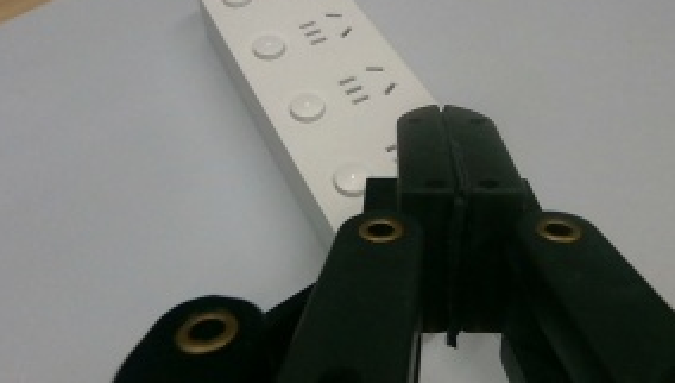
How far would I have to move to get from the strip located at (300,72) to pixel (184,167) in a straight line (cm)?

Roughly 7.1 centimeters

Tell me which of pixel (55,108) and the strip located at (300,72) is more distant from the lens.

Pixel (55,108)

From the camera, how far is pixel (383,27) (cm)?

Roughly 29.9 centimeters

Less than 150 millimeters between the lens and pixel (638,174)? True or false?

False

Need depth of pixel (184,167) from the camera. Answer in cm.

Roughly 25.2 centimeters

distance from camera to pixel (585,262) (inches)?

Roughly 2.6 inches

